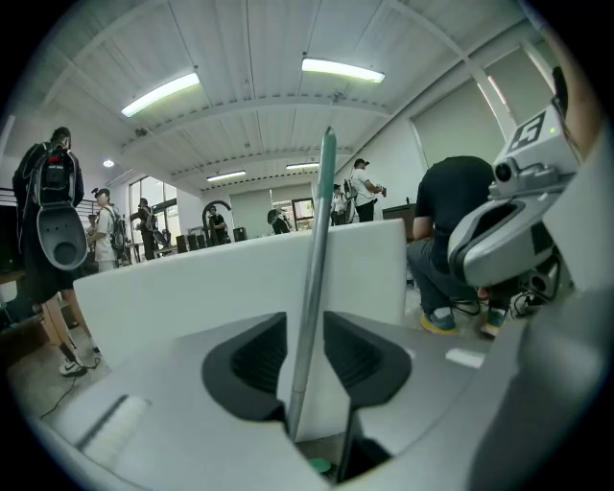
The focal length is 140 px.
What's the distance between the spot at (339, 266) and the point at pixel (317, 250)? approx 0.04 metres
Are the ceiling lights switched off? No, they're lit.
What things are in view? A gripper with black fingers, a long thin rod, a white panel, several people, a white handheld device, windows and ceiling lights.
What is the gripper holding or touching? A long, thin greenish-grey rod.
